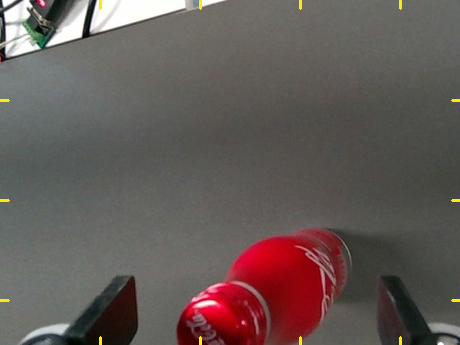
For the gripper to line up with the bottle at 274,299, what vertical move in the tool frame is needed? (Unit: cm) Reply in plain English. Looking through the wrist camera, the vertical separation between the gripper's forward line and the bottle at 274,299 is 0.6 cm down.
